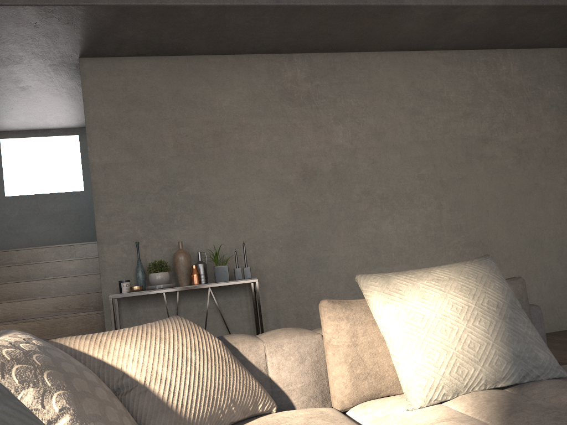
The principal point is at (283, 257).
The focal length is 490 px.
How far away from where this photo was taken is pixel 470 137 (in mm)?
4592

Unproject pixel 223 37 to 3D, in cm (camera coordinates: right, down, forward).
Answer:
(-48, -175, 390)

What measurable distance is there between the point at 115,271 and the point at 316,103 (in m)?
2.24

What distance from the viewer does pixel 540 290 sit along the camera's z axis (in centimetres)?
462

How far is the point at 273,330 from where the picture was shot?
5.90ft

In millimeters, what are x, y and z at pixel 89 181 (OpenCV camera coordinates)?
(-2181, -849, 5495)

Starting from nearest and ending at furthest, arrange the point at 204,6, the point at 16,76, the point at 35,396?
the point at 35,396, the point at 204,6, the point at 16,76

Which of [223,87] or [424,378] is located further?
[223,87]

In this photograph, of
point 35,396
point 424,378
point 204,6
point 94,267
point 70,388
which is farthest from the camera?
point 94,267

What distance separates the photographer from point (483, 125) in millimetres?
4629

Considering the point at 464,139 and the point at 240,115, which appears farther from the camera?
the point at 464,139

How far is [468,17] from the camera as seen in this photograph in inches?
159

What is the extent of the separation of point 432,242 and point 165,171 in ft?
7.95

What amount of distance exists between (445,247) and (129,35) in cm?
318

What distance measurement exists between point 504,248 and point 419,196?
967 millimetres

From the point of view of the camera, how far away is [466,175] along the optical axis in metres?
4.56

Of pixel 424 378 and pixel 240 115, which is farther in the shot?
pixel 240 115

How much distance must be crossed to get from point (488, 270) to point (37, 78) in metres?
4.12

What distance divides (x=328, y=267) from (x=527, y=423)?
3.11 metres

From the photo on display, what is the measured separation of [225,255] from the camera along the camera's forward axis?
4065 millimetres

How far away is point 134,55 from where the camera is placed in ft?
13.2

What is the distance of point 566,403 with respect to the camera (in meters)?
1.26

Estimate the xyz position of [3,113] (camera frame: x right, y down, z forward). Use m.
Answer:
(-2.79, -1.43, 4.88)
